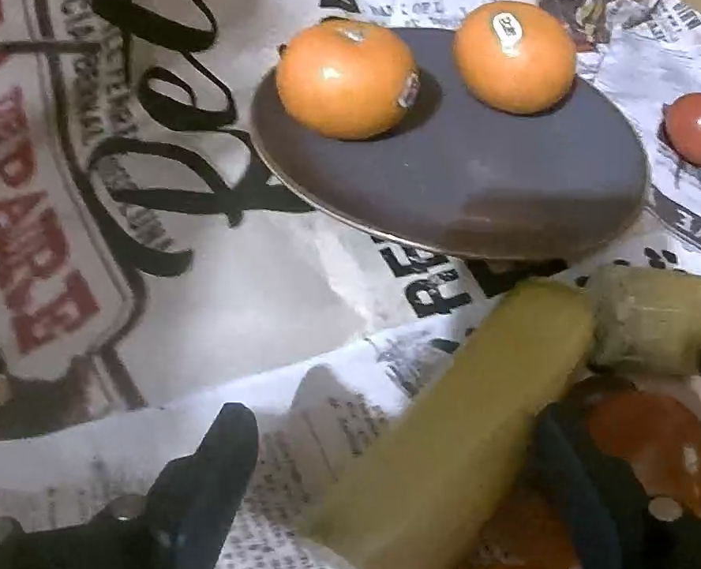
Operator: Roughly how much farther back than point (675, 332) is point (106, 61)?
Robot: 6.0 centimetres.
Operator: What's the camera's distance to point (270, 159)?
Robot: 18.5 centimetres.
Operator: If I drew a straight line from point (345, 421) to point (590, 139), how long would it be?
Robot: 19.1 centimetres.
